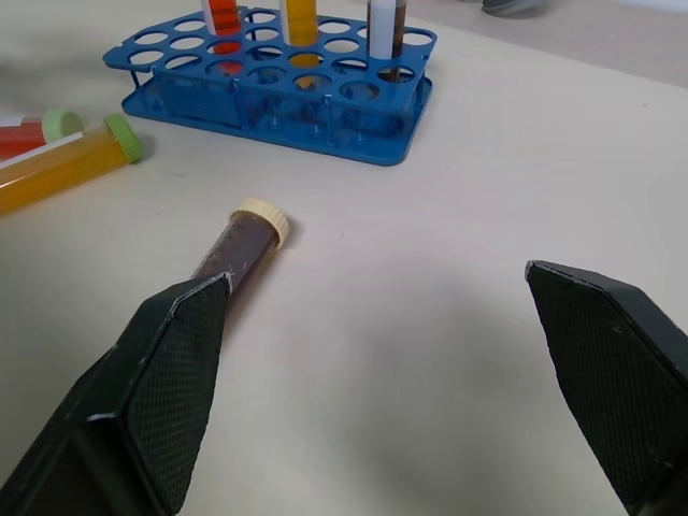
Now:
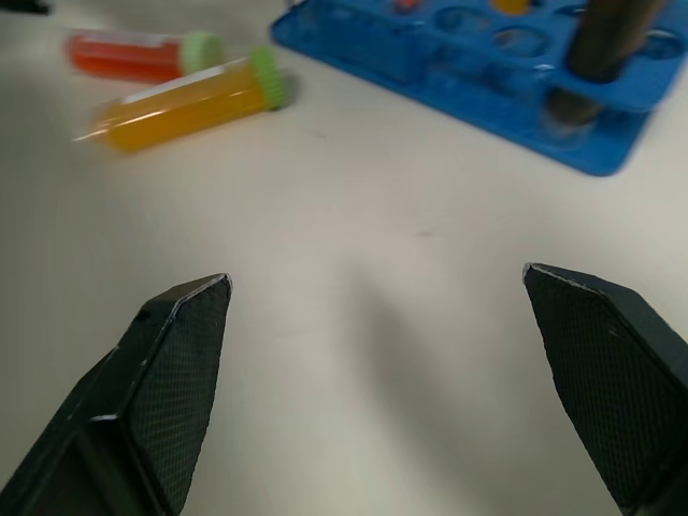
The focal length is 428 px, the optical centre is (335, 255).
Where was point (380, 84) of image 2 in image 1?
[221, 131]
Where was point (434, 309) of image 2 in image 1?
[287, 269]
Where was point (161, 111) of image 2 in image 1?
[31, 173]
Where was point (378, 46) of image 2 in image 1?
[213, 103]
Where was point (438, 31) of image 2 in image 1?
[254, 84]
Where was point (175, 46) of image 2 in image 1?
[36, 124]
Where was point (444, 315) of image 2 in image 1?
[294, 271]
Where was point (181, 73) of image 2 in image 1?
[45, 141]
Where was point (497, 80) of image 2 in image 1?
[307, 114]
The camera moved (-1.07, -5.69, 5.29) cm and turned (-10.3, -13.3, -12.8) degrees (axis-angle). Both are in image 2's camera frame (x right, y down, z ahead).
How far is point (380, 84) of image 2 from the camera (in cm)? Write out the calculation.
In image 1: (221, 131)
Lens distortion: small
Corrected for the turn = (221, 131) rotated by (10.3, 13.3, 12.8) degrees = (358, 34)
Shift in y = 34 - 84 = -50 px
Pixels from centre = 34 - 255 = -221 px
Depth = (focal length × move down - pixels from centre × move ahead) / shift = (428 × (-5.69) - (-221) × 5.29) / (-50) = (-2435.32 - (-1169.09)) / (-50) = -1266.23 / (-50) = 25.3 cm
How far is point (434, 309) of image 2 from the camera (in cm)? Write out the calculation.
In image 1: (287, 269)
Lens distortion: small
Corrected for the turn = (287, 269) rotated by (10.3, 13.3, 12.8) degrees = (393, 192)
Shift in y = 192 - 309 = -117 px
Pixels from centre = 192 - 255 = -63 px
Depth = (focal length × move down - pixels from centre × move ahead) / shift = (428 × (-5.69) - (-63) × 5.29) / (-117) = (-2435.32 - (-333.27)) / (-117) = -2102.05 / (-117) = 18.0 cm
